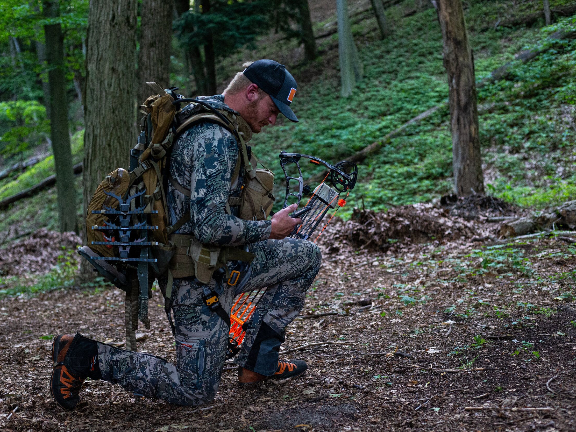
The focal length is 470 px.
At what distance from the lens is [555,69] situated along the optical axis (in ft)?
37.1

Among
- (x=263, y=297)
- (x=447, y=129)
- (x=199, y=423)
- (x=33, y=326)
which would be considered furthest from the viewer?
(x=447, y=129)

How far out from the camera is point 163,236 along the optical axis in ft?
9.11

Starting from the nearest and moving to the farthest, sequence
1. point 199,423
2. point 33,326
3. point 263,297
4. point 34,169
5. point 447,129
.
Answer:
point 199,423 < point 263,297 < point 33,326 < point 447,129 < point 34,169

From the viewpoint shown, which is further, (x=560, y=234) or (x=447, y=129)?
(x=447, y=129)

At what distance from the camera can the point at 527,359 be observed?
2948mm

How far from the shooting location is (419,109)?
542 inches

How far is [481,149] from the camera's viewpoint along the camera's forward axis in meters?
10.8

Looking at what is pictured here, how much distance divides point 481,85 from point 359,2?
14458 millimetres

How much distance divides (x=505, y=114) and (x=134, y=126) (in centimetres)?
889

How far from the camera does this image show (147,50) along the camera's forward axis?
8.53m

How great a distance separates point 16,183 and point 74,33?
9.76 meters

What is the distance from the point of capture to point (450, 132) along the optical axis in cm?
1208

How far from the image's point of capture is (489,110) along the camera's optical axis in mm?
11950

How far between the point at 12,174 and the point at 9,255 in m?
13.5

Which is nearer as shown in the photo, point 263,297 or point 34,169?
point 263,297

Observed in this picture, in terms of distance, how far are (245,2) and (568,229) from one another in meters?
12.7

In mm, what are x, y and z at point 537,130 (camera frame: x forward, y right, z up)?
(10390, 5384, 1845)

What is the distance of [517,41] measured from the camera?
14636 millimetres

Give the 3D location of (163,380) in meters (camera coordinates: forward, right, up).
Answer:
(2.80, -0.74, -0.98)

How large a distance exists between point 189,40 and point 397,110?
7036 millimetres

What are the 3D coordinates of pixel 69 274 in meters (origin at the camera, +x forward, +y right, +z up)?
(7.66, -3.58, -0.95)
